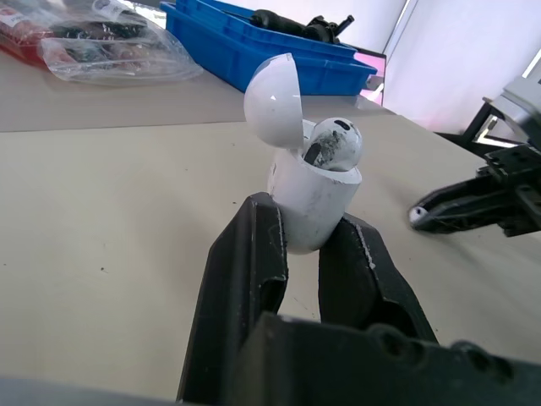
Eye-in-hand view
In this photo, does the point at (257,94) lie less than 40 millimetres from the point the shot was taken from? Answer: No
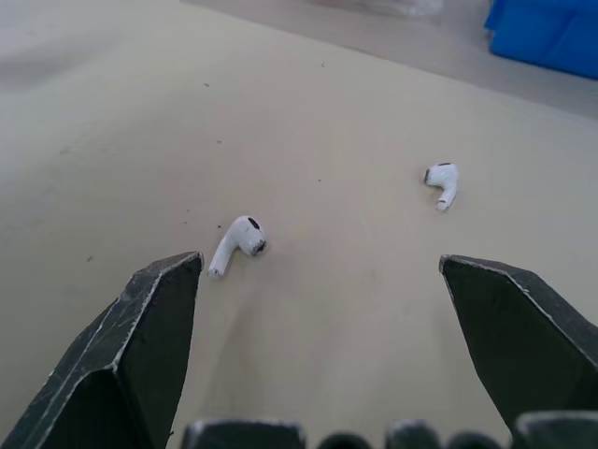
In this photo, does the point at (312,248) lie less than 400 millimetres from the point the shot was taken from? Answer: Yes
